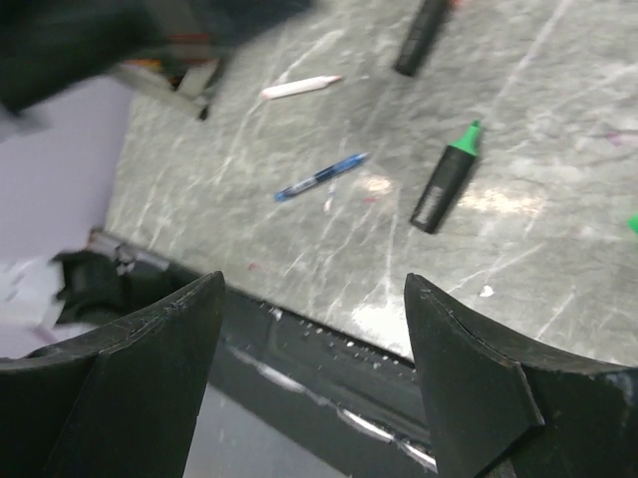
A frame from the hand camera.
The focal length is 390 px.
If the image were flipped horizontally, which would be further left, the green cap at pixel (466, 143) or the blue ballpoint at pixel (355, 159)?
the green cap

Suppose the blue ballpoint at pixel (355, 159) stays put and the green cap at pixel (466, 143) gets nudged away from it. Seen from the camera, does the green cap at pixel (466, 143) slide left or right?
right

